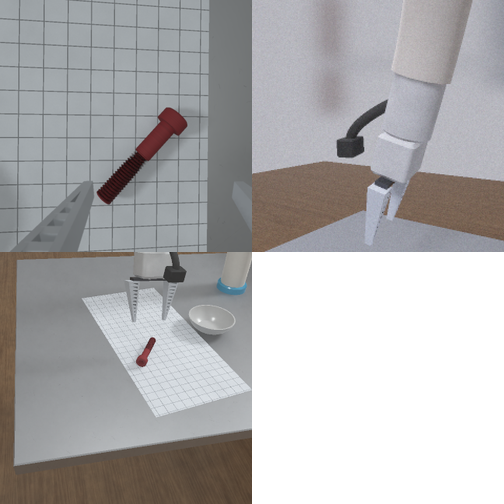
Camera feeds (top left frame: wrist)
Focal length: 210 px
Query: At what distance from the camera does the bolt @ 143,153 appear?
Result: 6.8 inches
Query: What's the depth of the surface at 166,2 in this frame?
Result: 7.7 inches
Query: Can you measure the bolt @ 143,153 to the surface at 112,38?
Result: 4.2 inches
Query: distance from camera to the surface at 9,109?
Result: 7.4 inches
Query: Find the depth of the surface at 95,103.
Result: 7.6 inches
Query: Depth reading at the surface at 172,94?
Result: 7.7 inches
